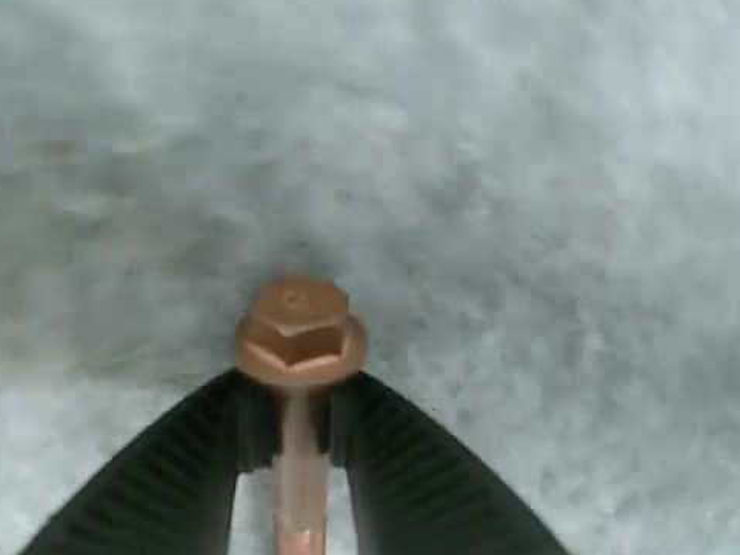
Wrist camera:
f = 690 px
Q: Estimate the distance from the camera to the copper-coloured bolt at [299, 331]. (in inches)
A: I'd say 4.3 inches.
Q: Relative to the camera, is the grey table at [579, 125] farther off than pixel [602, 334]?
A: no
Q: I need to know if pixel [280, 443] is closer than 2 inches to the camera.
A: no
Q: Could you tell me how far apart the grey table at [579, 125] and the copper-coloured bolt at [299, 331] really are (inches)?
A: About 2.2 inches.
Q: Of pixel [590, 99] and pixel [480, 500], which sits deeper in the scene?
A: Pixel [590, 99].
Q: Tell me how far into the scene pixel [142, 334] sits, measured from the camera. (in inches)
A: Around 4.7 inches.
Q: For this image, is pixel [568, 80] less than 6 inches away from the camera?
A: yes
